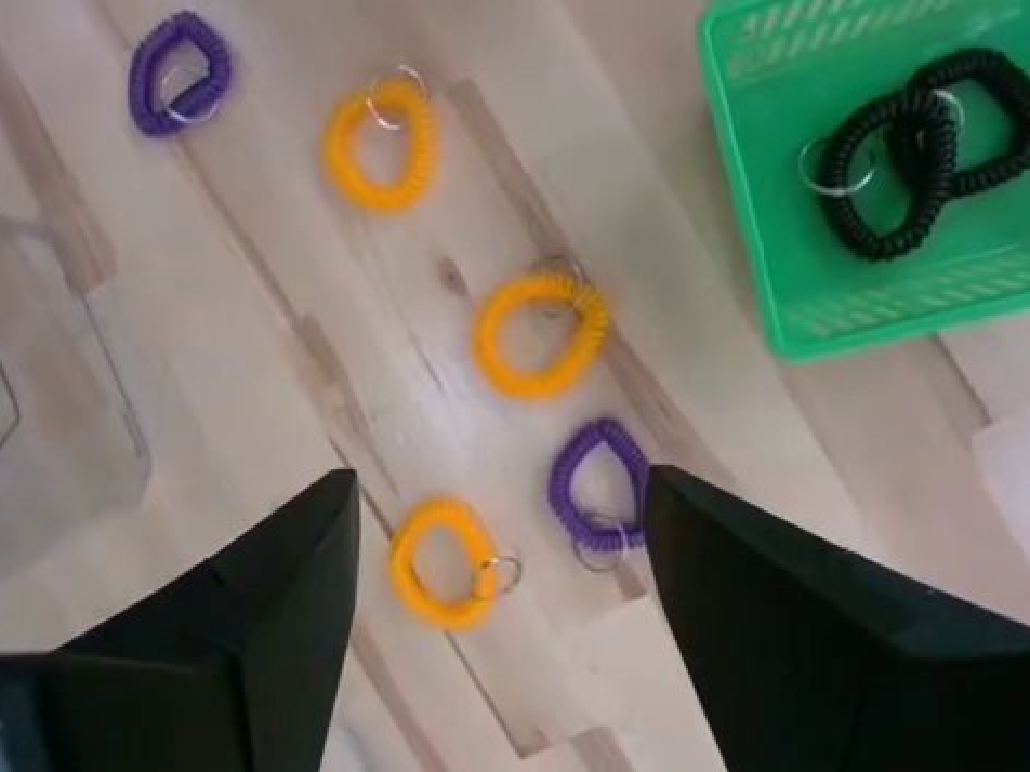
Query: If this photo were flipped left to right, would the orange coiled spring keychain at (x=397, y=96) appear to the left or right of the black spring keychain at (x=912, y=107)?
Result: right
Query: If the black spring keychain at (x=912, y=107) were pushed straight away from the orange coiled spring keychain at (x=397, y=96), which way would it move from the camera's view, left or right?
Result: right
